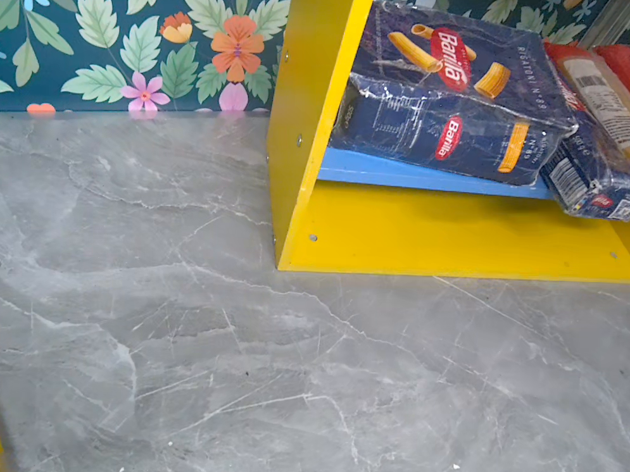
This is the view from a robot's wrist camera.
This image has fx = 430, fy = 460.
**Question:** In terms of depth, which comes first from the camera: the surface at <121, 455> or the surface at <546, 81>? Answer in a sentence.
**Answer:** The nearer one is the surface at <121, 455>.

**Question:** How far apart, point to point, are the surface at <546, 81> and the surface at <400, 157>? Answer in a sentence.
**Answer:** They're about 14.5cm apart.

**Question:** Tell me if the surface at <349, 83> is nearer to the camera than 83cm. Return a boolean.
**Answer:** true

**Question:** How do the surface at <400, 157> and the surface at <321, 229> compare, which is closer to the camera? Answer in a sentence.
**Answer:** The surface at <400, 157> is nearer the lens.

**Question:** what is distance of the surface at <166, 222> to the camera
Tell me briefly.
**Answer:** Depth: 46.9cm.

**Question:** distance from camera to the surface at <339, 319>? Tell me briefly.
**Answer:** 44.7cm or so.

